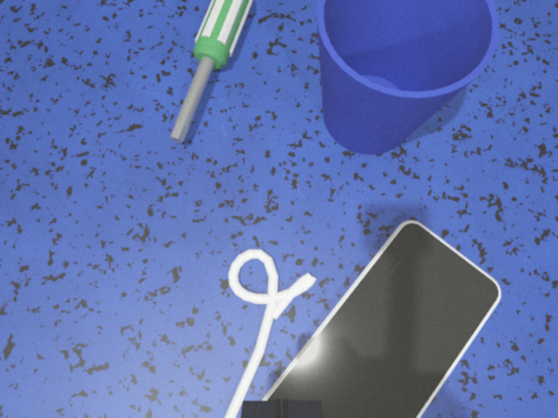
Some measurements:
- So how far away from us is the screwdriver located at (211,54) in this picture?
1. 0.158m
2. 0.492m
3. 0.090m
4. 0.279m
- 4
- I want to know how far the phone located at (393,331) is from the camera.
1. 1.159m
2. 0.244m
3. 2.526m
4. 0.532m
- 2
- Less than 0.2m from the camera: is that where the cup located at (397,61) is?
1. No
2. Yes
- 1
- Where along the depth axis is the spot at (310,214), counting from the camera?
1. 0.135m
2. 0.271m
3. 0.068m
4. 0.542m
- 2
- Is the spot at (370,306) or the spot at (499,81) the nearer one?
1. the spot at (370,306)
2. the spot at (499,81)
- 1
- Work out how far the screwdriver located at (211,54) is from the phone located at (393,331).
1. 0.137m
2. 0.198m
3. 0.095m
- 2
